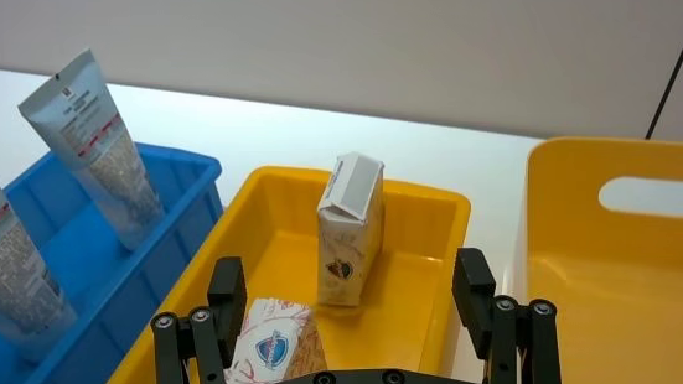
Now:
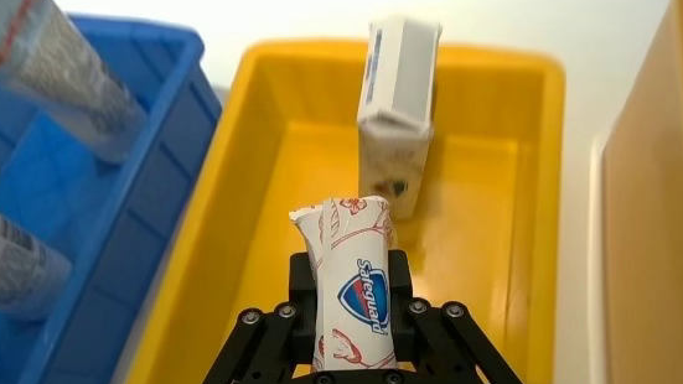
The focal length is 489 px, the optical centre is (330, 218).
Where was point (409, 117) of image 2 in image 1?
[353, 211]
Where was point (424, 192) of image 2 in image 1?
[369, 286]
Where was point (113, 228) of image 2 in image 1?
[128, 279]
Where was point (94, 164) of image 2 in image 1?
[117, 248]
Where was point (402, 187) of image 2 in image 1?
[348, 270]
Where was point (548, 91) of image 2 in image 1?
[457, 214]
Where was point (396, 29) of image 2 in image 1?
[352, 159]
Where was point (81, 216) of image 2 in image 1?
[97, 287]
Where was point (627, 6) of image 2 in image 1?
hidden
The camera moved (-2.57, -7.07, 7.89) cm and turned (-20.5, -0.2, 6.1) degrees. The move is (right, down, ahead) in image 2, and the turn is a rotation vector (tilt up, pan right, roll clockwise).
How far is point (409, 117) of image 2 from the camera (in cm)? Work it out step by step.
Match in image 1: (353, 211)
Lens distortion: small
Without the rotation = (353, 211) rotated by (20.5, 0.2, -6.1) degrees = (346, 25)
Disparity in y = 25 - 117 = -92 px
Pixels from centre = 25 - 218 = -193 px
Depth = (focal length × move down - pixels from centre × move ahead) / disparity = (489 × (-7.07) - (-193) × 7.89) / (-92) = (-3457.23 - (-1522.77)) / (-92) = -1934.46 / (-92) = 21.0 cm
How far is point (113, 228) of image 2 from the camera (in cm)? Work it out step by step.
Match in image 1: (128, 279)
Lens distortion: small
Without the rotation = (128, 279) rotated by (20.5, 0.2, -6.1) degrees = (126, 124)
Disparity in y = 124 - 228 = -104 px
Pixels from centre = 124 - 218 = -94 px
Depth = (focal length × move down - pixels from centre × move ahead) / disparity = (489 × (-7.07) - (-94) × 7.89) / (-104) = (-3457.23 - (-741.66)) / (-104) = -2715.57 / (-104) = 26.1 cm
